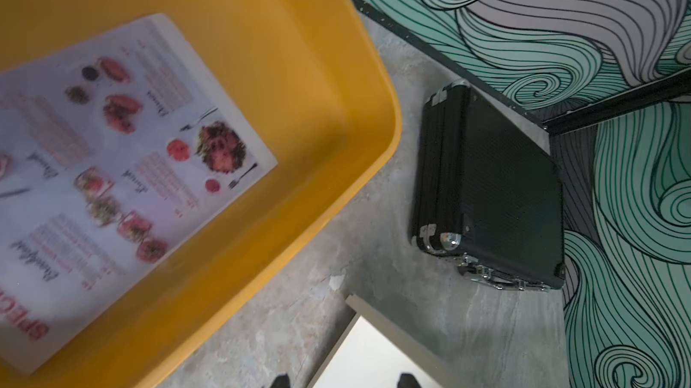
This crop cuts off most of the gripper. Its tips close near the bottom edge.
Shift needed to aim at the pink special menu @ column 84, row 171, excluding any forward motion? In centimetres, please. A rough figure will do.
Left: 18 cm, up: 3 cm.
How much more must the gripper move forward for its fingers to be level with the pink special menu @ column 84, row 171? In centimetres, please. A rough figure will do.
13 cm.
